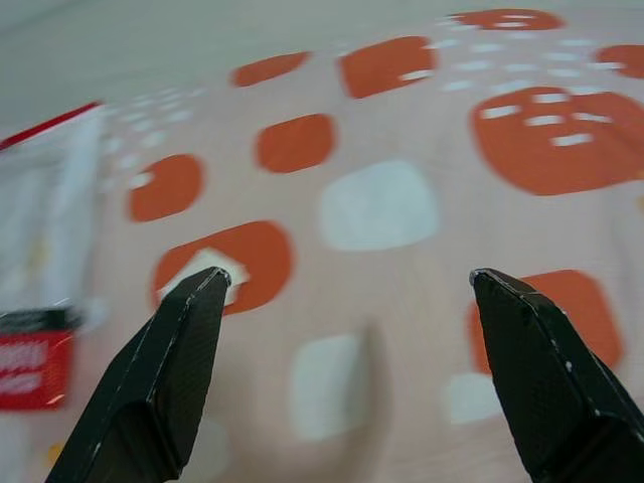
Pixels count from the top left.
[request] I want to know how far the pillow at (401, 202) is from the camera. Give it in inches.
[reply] Roughly 8.0 in from the viewpoint.
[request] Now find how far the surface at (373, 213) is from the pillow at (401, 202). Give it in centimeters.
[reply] approx 1.5 cm
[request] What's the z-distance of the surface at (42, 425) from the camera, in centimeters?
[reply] About 20.1 cm.
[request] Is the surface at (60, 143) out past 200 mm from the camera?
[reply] Yes.
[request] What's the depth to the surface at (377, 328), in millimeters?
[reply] About 186 mm from the camera.
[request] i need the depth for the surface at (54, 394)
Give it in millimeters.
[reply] 186 mm, roughly.
